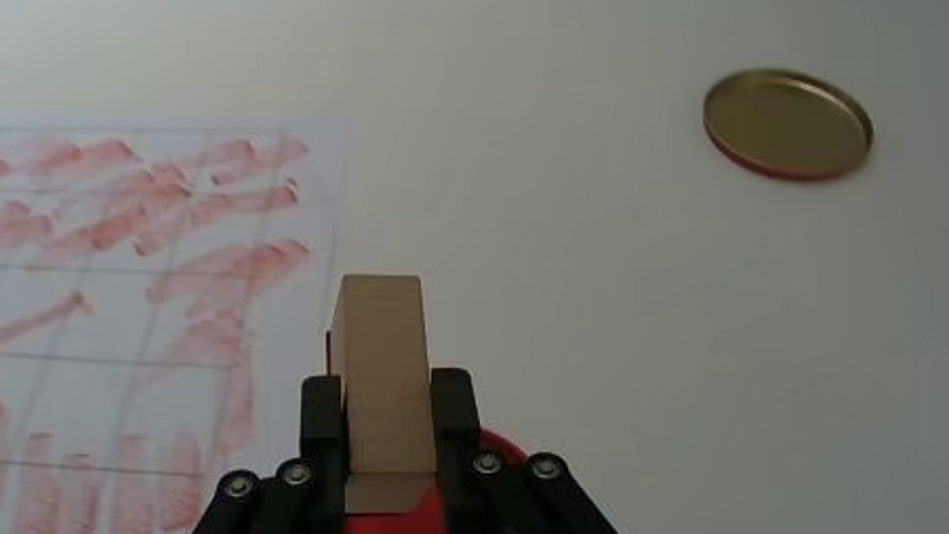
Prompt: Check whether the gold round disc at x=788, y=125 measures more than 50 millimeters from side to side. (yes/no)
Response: Yes

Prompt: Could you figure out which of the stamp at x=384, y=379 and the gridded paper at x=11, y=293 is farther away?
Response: The gridded paper sits farther back.

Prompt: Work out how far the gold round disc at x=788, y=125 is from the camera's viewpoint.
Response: 360 millimeters, roughly.

